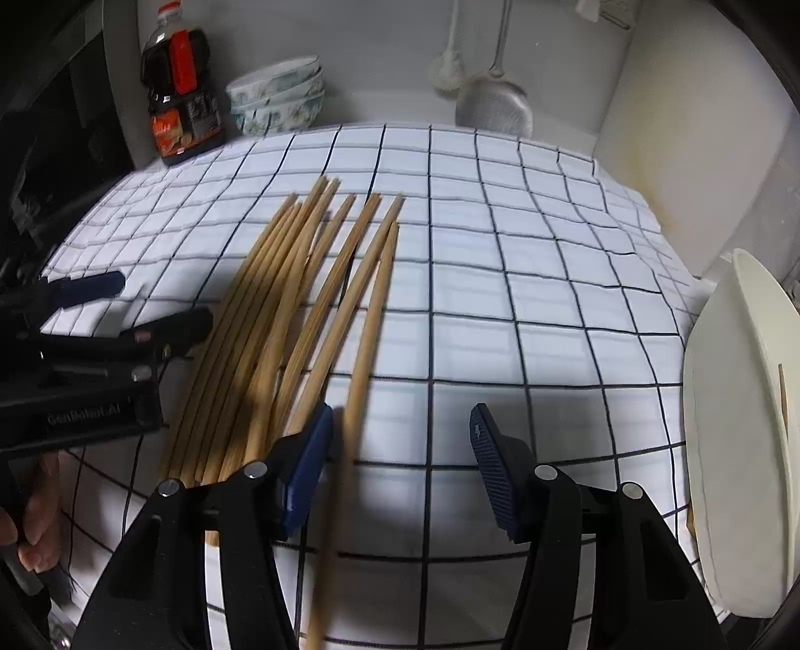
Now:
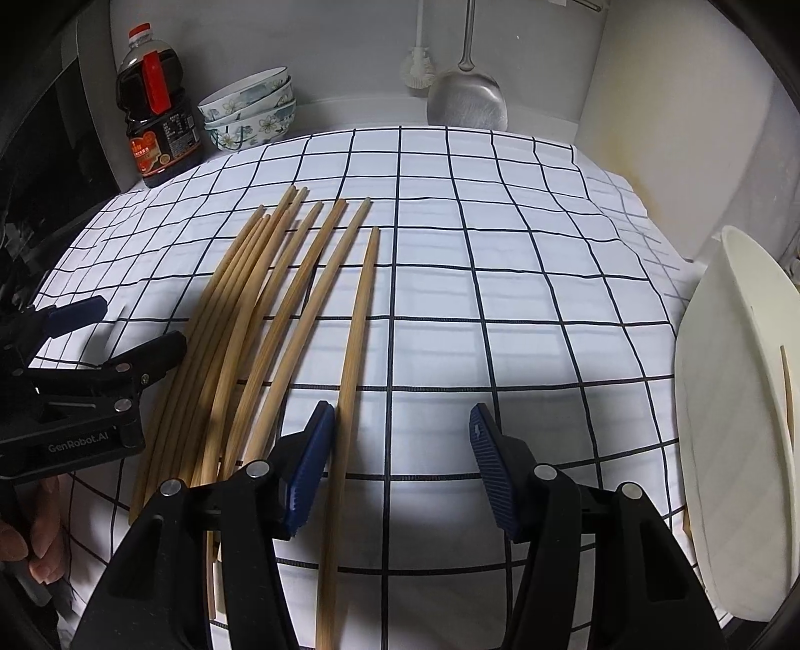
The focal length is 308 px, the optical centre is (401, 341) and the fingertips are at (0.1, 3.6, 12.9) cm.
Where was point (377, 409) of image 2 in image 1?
[419, 400]
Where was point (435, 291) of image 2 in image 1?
[470, 290]
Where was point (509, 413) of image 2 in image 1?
[538, 410]
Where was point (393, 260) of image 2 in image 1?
[429, 257]
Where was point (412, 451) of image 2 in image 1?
[452, 441]
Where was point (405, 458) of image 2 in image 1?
[445, 448]
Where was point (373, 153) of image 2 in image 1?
[403, 150]
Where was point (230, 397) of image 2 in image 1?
[271, 382]
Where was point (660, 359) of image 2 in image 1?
[671, 368]
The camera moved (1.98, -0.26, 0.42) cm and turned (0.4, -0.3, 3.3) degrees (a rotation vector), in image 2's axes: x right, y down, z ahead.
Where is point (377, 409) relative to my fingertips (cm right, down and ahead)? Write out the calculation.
Same point in image 1: (419, 400)
Lens distortion: small
Corrected for the turn = (419, 400) rotated by (-0.4, 0.3, -3.3) degrees = (424, 401)
Shift in x = 424 − 377 = 47 px
Pixels from centre = 424 − 401 = 23 px
Depth = (focal length × move right − pixels from centre × move ahead) ÷ shift = (308 × 1.98 − 23 × 0.42) ÷ 47 = (609.84 − 9.66) ÷ 47 = 600.18 ÷ 47 = 12.8 cm
Right of the camera = (x − centre x) × depth ÷ focal length = (377 − 401) × 12.8 ÷ 308 = -1.0 cm
Down from the camera = (y − centre y) × depth ÷ focal length = (409 − 341) × 12.8 ÷ 308 = 2.8 cm
Offset = (right, down, depth) − fingertips = (-1.0, 2.8, 12.8) − (0.1, 3.6, 12.9) = (-1.1, -0.8, -0.1) cm
Would the fingertips close on that exact spot? yes
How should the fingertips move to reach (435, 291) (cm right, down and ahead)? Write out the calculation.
Same point in image 1: (470, 290)
Lens distortion: small
Corrected for the turn = (470, 290) rotated by (-0.4, 0.3, -3.3) degrees = (469, 288)
Shift in x = 469 − 435 = 34 px
Pixels from centre = 469 − 401 = 68 px
Depth = (focal length × move right − pixels from centre × move ahead) ÷ shift = (308 × 1.98 − 68 × 0.42) ÷ 34 = (609.84 − 28.56) ÷ 34 = 581.28 ÷ 34 = 17.1 cm
Right of the camera = (x − centre x) × depth ÷ focal length = (435 − 401) × 17.1 ÷ 308 = 1.9 cm
Down from the camera = (y − centre y) × depth ÷ focal length = (291 − 341) × 17.1 ÷ 308 = -2.8 cm
Offset = (right, down, depth) − fingertips = (1.9, -2.8, 17.1) − (0.1, 3.6, 12.9) = (1.8, -6.4, 4.2) cm
Would the fingertips close on that exact spot? no
